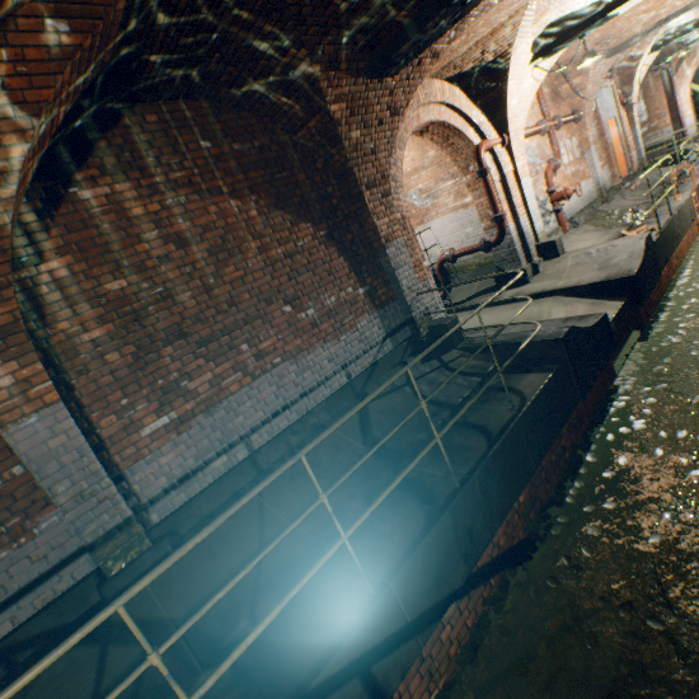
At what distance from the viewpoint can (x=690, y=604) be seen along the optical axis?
621 centimetres

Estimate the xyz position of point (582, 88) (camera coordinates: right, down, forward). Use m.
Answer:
(6.69, -7.49, 11.09)

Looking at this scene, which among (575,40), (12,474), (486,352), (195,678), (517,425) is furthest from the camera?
(575,40)

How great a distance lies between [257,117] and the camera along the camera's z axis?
5364 mm

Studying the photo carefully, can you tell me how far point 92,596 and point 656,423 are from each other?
9.71 meters

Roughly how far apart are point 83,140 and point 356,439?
4.40 m

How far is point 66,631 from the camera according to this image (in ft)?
12.2

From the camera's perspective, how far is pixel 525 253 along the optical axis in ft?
31.2

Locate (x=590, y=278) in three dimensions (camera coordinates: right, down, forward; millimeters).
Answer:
(4898, -1441, 7965)

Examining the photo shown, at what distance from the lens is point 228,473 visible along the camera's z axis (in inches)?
188

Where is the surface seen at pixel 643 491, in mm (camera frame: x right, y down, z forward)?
(5115, 2449, 6873)

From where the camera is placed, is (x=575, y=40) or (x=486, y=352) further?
(x=575, y=40)

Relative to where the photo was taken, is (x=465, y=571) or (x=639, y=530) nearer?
(x=465, y=571)

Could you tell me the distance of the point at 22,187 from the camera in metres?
3.57

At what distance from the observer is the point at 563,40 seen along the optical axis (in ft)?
24.2

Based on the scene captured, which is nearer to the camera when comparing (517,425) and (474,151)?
(517,425)

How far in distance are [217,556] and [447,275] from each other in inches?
386

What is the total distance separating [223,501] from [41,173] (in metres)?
3.77

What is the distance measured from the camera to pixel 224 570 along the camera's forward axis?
13.1 ft

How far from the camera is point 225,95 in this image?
16.1ft

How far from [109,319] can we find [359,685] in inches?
153

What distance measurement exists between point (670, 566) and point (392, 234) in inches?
286

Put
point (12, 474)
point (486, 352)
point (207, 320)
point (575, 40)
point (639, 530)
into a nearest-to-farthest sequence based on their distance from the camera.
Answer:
point (12, 474) < point (207, 320) < point (486, 352) < point (639, 530) < point (575, 40)
